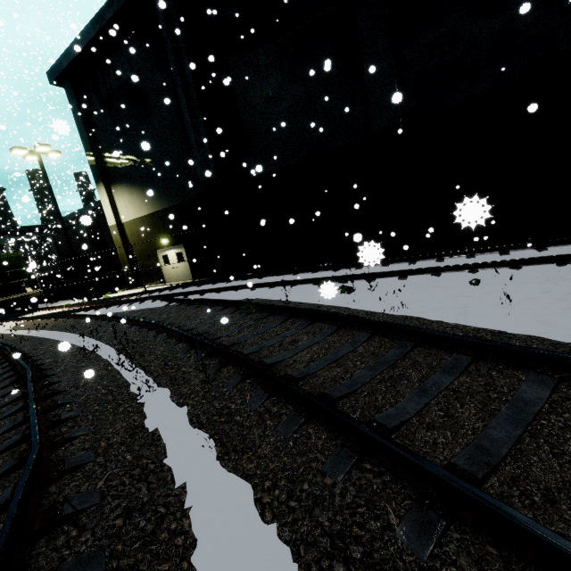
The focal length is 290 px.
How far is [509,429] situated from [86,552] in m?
3.56

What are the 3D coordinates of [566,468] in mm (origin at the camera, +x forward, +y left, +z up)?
(2068, -2033, -1328)

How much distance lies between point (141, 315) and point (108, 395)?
6.44 metres

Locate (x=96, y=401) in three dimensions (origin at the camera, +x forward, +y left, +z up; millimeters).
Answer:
(4723, 3121, -1911)

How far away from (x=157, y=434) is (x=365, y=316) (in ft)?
13.9

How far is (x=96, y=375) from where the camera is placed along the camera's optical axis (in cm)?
595

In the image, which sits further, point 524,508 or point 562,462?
point 562,462

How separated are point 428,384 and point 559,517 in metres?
1.54

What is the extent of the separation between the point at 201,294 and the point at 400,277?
25.3ft

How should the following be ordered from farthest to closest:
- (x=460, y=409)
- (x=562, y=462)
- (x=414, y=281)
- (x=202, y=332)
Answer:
(x=414, y=281) → (x=202, y=332) → (x=460, y=409) → (x=562, y=462)

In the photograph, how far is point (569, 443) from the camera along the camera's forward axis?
225 cm

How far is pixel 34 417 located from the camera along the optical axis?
3.98m

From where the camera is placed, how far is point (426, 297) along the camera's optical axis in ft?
21.5

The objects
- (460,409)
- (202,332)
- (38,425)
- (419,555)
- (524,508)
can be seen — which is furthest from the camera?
(202,332)

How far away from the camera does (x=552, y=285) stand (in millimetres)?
5730

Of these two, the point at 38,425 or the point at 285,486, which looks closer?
the point at 285,486

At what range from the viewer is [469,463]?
2186 millimetres

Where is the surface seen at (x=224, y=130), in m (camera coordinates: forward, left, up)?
(15.00, 3.21, 8.13)

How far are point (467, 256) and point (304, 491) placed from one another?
9.08 metres

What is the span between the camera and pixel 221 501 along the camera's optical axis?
249cm

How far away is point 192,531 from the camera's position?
7.52 feet

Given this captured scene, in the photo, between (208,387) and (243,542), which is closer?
(243,542)

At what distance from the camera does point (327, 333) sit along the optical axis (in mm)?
5324
